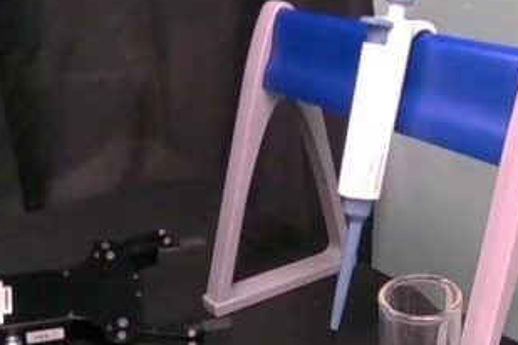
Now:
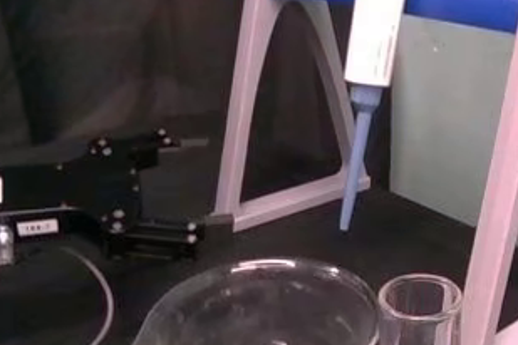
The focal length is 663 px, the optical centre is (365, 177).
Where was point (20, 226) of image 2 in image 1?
[29, 336]
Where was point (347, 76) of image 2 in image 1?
[341, 188]
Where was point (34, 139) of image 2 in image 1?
[27, 206]
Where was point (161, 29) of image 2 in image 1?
[154, 98]
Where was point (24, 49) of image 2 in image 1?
[20, 120]
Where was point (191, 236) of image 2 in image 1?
[192, 343]
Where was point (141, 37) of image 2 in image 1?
[134, 106]
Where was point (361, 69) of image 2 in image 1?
[354, 183]
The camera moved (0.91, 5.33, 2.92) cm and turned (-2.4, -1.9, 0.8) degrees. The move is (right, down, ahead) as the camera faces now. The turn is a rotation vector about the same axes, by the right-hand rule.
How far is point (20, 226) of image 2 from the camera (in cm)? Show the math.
In image 1: (29, 336)
Lens distortion: small
Without the rotation = (29, 336) rotated by (2.4, 1.9, -0.8) degrees = (61, 309)
Parallax in y = 309 − 226 = 83 px
Pixels from centre = 309 − 177 = 132 px
Depth = (focal length × move down − pixels from centre × move ahead) / parallax = (663 × 5.33 − 132 × 2.92) / 83 = (3533.79 − 385.44) / 83 = 3148.35 / 83 = 37.9 cm
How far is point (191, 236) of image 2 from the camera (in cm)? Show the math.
In image 1: (192, 343)
Lens distortion: small
Without the rotation = (192, 343) rotated by (2.4, 1.9, -0.8) degrees = (219, 315)
Parallax in y = 315 − 236 = 79 px
Pixels from centre = 315 − 177 = 138 px
Depth = (focal length × move down − pixels from centre × move ahead) / parallax = (663 × 5.33 − 138 × 2.92) / 79 = (3533.79 − 402.96) / 79 = 3130.83 / 79 = 39.6 cm
